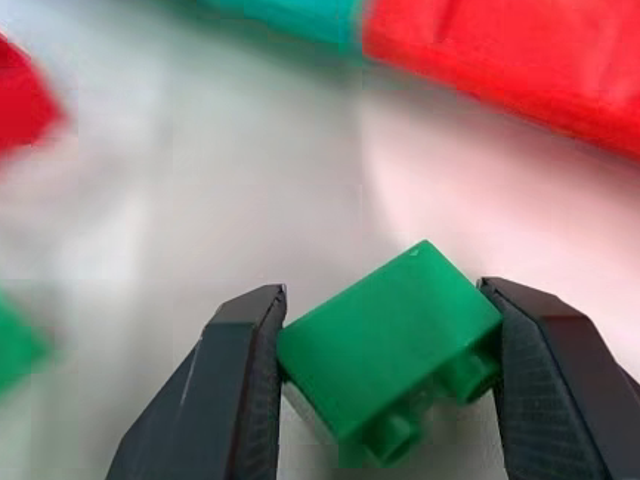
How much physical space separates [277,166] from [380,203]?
0.081 feet

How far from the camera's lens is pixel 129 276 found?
0.120 meters

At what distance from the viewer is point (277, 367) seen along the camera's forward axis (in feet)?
0.286

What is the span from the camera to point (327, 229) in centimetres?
11.8

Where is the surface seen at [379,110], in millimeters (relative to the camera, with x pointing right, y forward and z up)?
(13, 129, 29)

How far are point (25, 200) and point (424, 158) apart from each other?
8.7cm

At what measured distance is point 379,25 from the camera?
9.7cm

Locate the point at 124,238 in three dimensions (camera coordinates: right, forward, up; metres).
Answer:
(-0.041, 0.124, 0.000)

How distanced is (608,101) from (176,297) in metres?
0.084

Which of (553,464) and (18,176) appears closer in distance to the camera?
(553,464)

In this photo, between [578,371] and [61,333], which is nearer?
[578,371]

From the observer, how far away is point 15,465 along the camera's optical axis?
10.1cm

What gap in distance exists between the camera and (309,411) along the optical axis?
0.087m

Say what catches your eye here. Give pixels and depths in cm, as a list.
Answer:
- green brick (389,349): 8.4 cm

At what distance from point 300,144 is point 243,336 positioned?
6.3 cm

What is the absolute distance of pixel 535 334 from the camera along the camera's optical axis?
0.239 feet

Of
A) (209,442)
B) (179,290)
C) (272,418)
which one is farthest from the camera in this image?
(179,290)

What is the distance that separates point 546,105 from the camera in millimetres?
88
